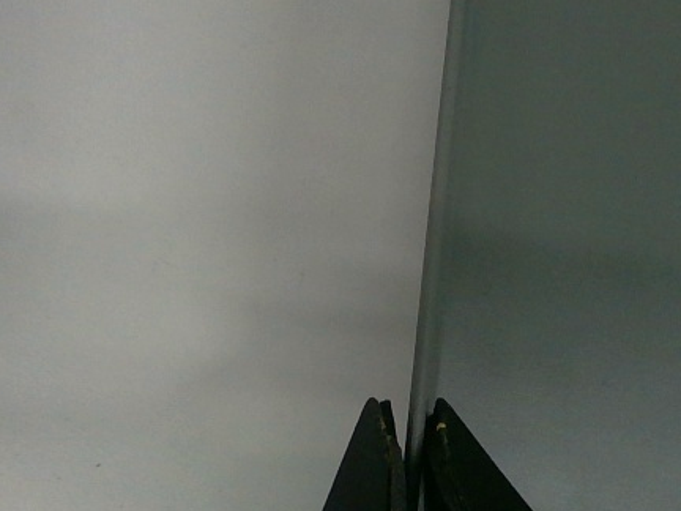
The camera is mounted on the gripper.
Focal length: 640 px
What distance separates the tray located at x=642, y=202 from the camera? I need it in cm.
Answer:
12.2 centimetres
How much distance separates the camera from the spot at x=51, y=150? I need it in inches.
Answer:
7.5 inches
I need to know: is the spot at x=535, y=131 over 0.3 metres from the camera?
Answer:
nope
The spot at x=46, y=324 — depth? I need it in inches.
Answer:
6.9 inches
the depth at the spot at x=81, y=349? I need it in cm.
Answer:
17.9 centimetres
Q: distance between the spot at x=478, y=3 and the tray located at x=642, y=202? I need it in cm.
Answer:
5.0 centimetres
